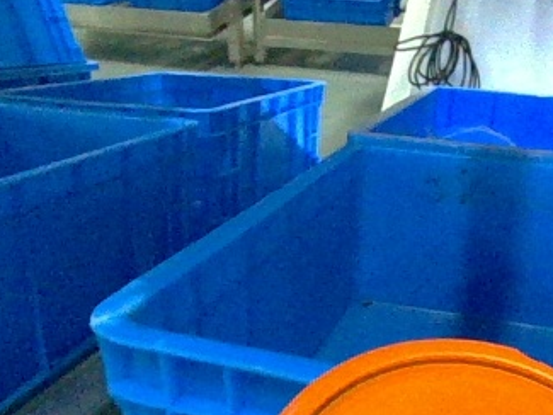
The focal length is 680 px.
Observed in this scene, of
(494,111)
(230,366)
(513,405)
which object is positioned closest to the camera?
(513,405)

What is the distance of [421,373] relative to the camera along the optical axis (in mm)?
68

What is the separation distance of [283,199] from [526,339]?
29.8 centimetres

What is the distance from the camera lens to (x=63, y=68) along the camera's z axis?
1249 mm

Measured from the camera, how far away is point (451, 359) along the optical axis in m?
0.069

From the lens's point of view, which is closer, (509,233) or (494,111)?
(509,233)

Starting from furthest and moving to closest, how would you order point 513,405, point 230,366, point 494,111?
point 494,111 → point 230,366 → point 513,405

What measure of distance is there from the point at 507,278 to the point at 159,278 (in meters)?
0.409

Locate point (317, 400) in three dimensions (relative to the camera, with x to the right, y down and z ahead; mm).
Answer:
(4, 20, 68)

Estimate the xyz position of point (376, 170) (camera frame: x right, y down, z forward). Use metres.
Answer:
(0.096, -0.034, 0.651)

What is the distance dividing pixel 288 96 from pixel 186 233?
1.085 feet

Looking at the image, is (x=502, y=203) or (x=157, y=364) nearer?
(x=157, y=364)

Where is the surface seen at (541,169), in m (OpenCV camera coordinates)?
(0.239, -0.035, 0.603)

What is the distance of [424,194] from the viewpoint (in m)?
0.641

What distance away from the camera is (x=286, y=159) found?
1.026 m

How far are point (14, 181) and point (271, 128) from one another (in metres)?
0.506

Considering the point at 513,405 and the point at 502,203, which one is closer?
the point at 513,405

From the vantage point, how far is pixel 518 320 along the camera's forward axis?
63.2cm

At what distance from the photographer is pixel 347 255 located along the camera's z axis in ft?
2.098

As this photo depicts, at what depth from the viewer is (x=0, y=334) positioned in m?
0.496

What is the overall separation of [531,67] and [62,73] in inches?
33.03

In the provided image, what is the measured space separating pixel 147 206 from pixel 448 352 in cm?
62.1

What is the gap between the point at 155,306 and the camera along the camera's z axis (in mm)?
313
